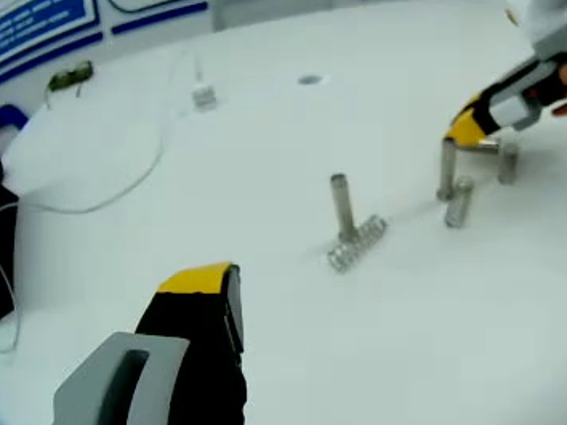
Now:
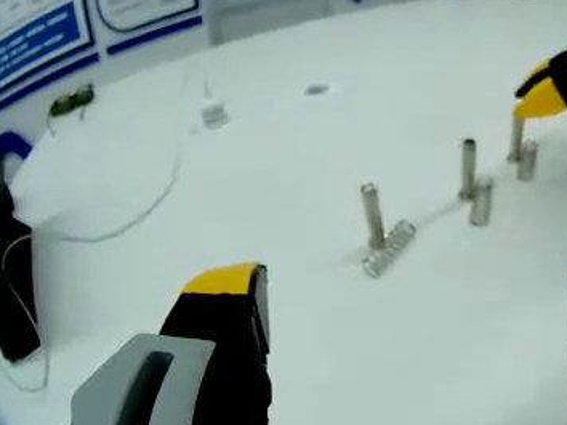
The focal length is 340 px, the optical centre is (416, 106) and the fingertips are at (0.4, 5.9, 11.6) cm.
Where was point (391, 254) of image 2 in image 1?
[359, 248]
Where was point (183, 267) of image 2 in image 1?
[161, 245]
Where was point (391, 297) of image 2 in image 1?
[364, 293]
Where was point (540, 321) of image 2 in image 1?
[518, 326]
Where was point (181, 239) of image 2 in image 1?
[161, 218]
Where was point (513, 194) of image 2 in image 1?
[493, 197]
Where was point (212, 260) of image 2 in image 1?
[188, 241]
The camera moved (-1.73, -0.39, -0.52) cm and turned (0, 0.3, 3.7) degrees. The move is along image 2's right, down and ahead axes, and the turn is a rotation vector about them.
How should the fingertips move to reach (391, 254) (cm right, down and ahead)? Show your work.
Match in image 1: (359, 248)
Lens distortion: small
Corrected for the turn = (359, 248) rotated by (0, -0.3, -3.7) degrees = (366, 252)
Parallax in x = 366 − 391 = -25 px
Pixels from centre = 366 − 416 = -50 px
Depth = (focal length × move right − pixels from centre × move ahead) / parallax = (340 × (-1.73) − (-50) × (-0.52)) / (-25) = (-588.2 − 26) / (-25) = -614.2 / (-25) = 24.6 cm
Right of the camera ≈ -1.9 cm
Down from the camera ≈ 11.5 cm
From the fingertips = (right, down, depth) − fingertips = (-1.9, 11.5, 24.6) − (0.4, 5.9, 11.6) = (-2.3, 5.6, 13.0) cm
Between the fingers? no
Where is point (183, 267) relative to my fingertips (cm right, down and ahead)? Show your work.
Match in image 1: (161, 245)
Lens distortion: too large to triangulate
Depth by eye ≈ 21.7 cm
Right of the camera ≈ -20.0 cm
Down from the camera ≈ 13.8 cm
From the fingertips = (right, down, depth) − fingertips = (-20.0, 13.8, 21.7) − (0.4, 5.9, 11.6) = (-20.4, 7.9, 10.1) cm
Between the fingers? no
